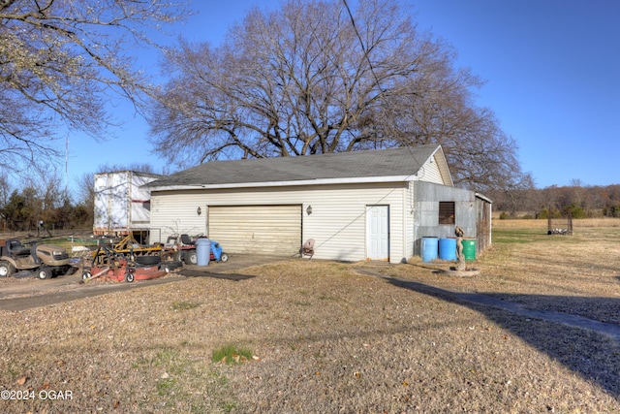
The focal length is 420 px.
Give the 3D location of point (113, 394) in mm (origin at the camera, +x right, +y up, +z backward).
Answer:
(-1757, -1674, -3770)

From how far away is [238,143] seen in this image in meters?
28.4

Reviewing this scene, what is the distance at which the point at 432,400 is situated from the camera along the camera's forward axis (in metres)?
3.63

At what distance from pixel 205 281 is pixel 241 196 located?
23.7 ft

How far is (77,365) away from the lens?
4414 mm

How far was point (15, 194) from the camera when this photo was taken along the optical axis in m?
34.7

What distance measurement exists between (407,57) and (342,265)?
51.4 ft

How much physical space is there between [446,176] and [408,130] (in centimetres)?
719

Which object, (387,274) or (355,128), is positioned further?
(355,128)

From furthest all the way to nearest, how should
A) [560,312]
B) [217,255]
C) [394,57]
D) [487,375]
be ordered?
1. [394,57]
2. [217,255]
3. [560,312]
4. [487,375]

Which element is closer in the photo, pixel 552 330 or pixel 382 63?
pixel 552 330

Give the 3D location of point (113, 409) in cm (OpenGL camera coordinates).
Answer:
(-162, -168, -348)

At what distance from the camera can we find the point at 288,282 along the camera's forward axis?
31.5 ft

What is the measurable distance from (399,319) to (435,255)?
25.0 ft

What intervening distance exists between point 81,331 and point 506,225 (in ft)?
174

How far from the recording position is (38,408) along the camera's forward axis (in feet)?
11.4

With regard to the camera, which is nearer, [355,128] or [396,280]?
[396,280]

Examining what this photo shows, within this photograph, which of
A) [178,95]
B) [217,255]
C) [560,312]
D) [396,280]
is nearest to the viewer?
[560,312]

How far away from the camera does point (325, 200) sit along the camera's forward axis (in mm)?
14789

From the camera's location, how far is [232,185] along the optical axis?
16328 millimetres

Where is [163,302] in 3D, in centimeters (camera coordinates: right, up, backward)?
(-254, -166, -729)

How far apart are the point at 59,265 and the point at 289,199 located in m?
7.63

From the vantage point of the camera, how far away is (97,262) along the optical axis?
11.1 meters
